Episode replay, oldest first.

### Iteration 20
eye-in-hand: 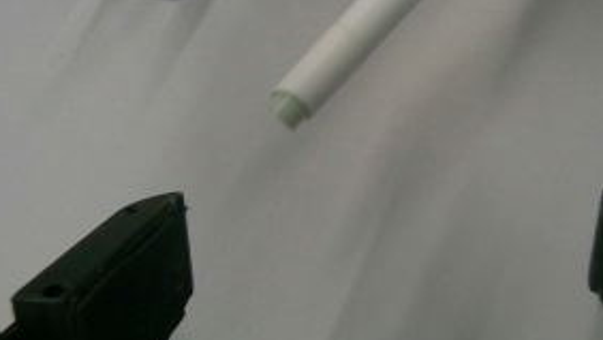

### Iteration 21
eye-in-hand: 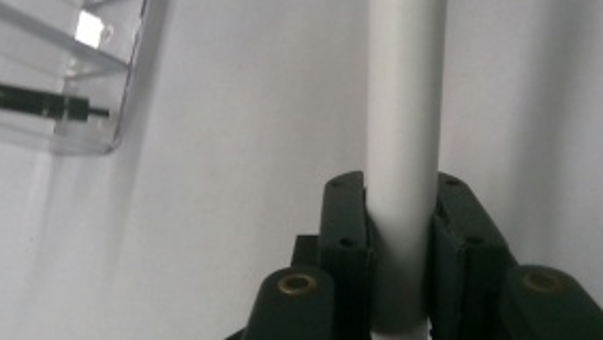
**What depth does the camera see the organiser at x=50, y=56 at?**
~20.6 cm.

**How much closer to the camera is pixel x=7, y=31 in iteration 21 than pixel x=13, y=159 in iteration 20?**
4.7 cm.

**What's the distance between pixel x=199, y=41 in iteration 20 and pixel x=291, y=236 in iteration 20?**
~11.0 cm.

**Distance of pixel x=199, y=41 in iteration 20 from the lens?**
~22.5 cm.

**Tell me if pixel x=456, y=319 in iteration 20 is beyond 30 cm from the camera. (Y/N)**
N.

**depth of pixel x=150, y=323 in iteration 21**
~19.0 cm.

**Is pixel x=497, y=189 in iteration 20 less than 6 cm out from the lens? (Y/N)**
N.

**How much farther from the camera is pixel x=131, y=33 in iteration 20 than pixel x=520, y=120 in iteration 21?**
11.9 cm.

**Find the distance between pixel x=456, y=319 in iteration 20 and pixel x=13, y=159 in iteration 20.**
~21.9 cm.

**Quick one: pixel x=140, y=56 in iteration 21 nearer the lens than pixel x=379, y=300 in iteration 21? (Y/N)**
N.

